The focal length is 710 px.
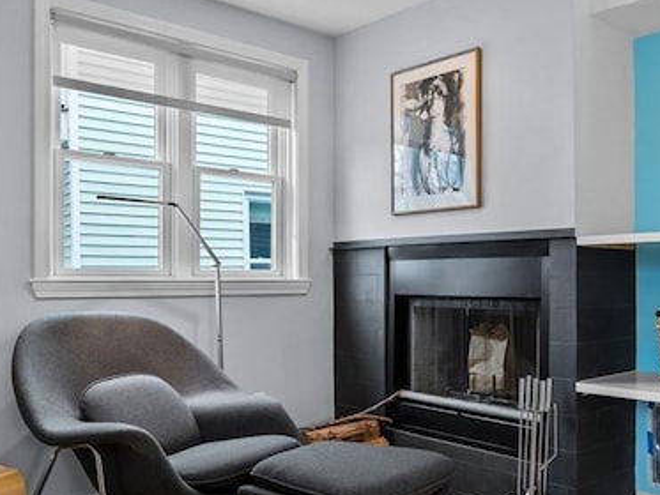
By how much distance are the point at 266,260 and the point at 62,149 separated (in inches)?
45.1

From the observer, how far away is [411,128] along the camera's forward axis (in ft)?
11.9

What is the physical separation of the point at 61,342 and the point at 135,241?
2.40 feet

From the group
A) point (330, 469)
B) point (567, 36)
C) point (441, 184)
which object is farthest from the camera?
point (441, 184)

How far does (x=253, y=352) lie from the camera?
12.1ft

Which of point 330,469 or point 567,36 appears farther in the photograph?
point 567,36

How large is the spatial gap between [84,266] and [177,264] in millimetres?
432

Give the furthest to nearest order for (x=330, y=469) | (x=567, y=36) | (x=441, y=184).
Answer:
(x=441, y=184) → (x=567, y=36) → (x=330, y=469)

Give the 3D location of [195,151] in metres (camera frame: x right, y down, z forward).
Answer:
(-0.66, -0.47, 3.60)

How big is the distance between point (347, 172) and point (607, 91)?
59.5 inches

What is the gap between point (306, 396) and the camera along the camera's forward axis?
391 cm

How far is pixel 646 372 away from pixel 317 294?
180cm

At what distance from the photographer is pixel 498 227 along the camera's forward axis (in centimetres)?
317

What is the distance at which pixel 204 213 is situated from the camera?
11.9 feet

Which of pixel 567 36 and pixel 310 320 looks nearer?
pixel 567 36

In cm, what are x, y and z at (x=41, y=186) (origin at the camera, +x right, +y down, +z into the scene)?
(-120, -25, 312)

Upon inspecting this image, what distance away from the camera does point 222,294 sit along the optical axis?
3587mm

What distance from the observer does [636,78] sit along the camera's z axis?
3.16 meters

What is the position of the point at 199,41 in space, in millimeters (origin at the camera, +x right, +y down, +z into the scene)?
(-629, -1001, 3584)

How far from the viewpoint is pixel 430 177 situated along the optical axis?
3.48 meters

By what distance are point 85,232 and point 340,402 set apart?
1654mm

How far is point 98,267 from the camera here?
331 cm
